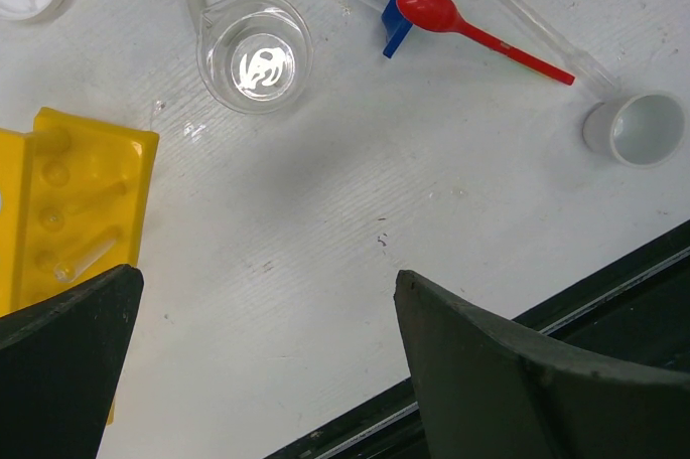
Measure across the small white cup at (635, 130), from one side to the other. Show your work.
True span ≈ 4.2 cm
Edge pixels: (635, 96), (635, 166)
Apparent span = 166 - 96 = 70 px
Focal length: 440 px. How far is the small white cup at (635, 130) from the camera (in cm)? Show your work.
Distance from the camera = focal length × true span / apparent span = 440 × 4.2 / 70 = 26.4 cm
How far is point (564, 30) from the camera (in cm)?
27.1
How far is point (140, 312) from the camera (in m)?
0.327
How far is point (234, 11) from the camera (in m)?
0.268
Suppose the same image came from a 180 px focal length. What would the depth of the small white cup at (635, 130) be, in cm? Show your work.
Distance from the camera = focal length × true span / apparent span = 180 × 4.2 / 70 = 10.8 cm
